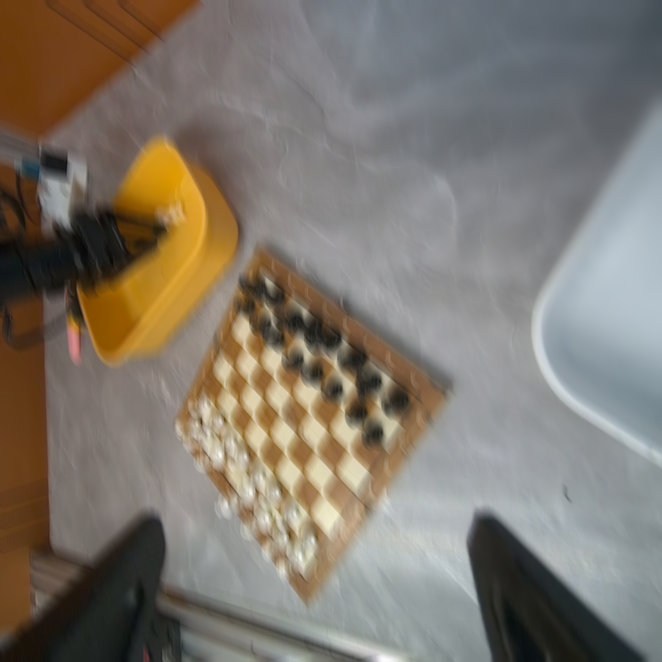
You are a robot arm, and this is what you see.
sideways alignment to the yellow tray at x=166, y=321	Left: 174 millimetres.
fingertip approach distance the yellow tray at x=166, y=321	338 millimetres.
